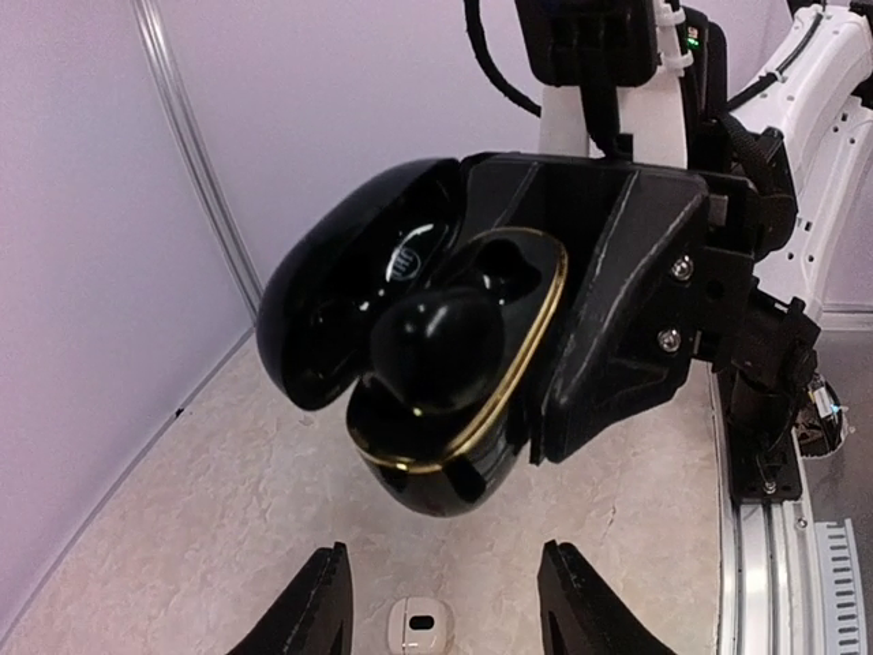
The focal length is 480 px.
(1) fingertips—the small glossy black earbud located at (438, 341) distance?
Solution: Approx. 6.3 cm
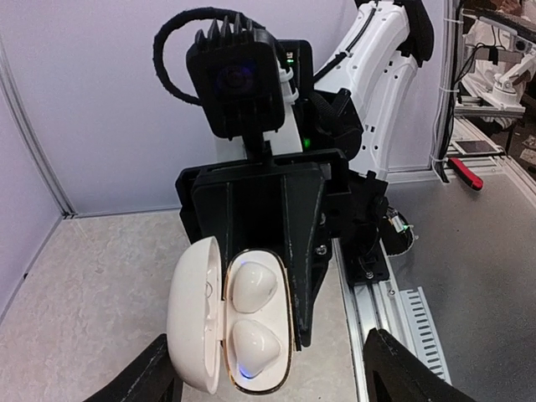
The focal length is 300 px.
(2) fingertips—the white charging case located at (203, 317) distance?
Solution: Approx. 3.4 cm
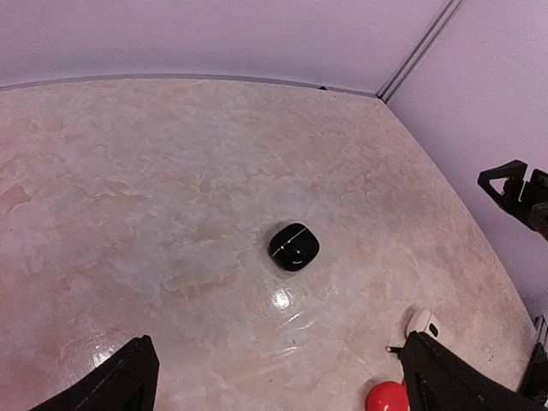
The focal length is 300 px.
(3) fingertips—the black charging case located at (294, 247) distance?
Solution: Approx. 20.8 cm
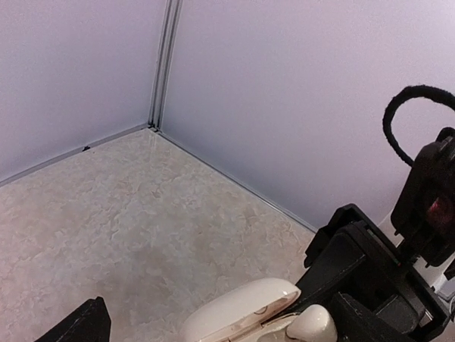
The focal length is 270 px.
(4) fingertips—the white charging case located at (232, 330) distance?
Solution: Approx. 0.8 cm
